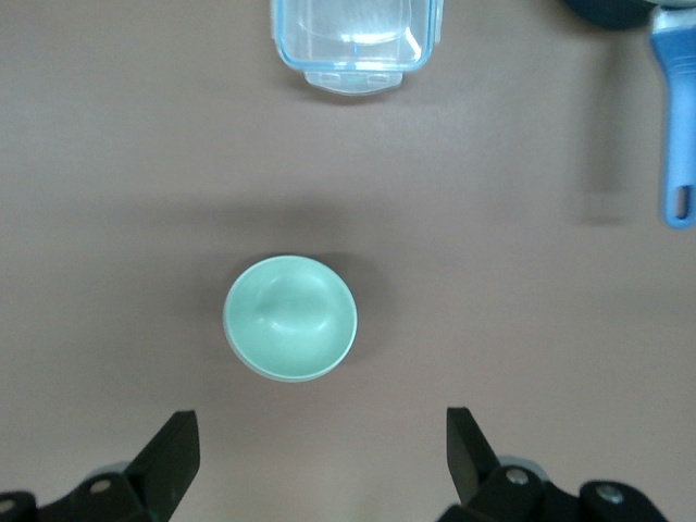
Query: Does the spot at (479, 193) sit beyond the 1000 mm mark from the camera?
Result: no
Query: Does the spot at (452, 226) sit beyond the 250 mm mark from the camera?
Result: yes
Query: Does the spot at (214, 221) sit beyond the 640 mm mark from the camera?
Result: no
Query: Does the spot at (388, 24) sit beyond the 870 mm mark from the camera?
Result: no
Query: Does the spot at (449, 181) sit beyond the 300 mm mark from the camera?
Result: yes
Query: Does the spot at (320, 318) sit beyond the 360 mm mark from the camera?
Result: yes
